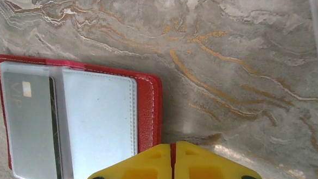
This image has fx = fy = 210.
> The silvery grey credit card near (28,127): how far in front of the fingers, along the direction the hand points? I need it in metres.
0.054
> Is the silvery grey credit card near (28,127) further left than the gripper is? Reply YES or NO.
YES
